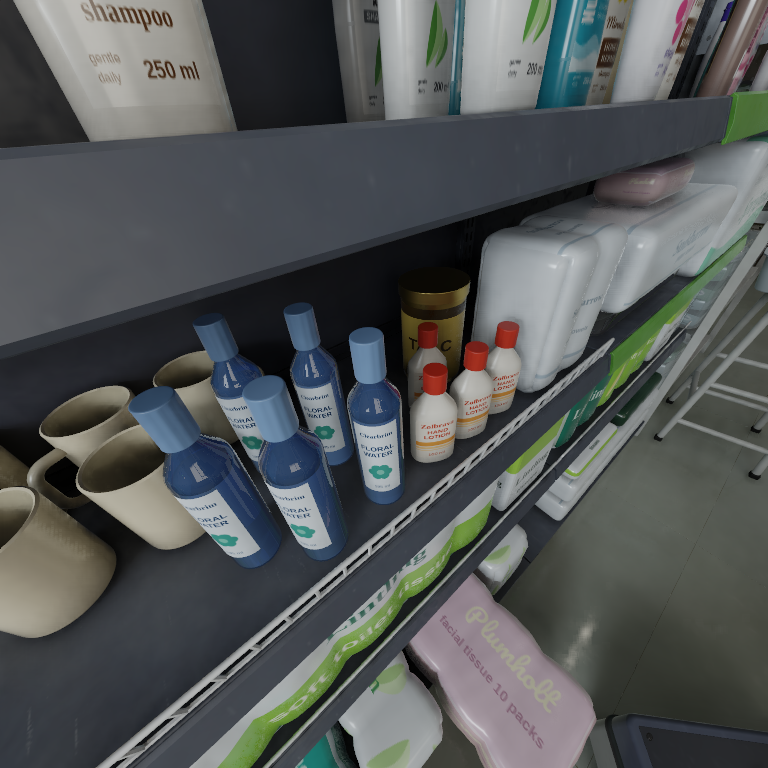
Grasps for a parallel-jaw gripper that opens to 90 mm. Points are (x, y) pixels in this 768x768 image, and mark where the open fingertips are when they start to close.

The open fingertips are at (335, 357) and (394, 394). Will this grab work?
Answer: Yes

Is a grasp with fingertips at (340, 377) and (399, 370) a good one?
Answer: Yes

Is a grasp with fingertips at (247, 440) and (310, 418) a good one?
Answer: Yes

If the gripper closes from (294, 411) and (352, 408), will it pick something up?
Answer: No

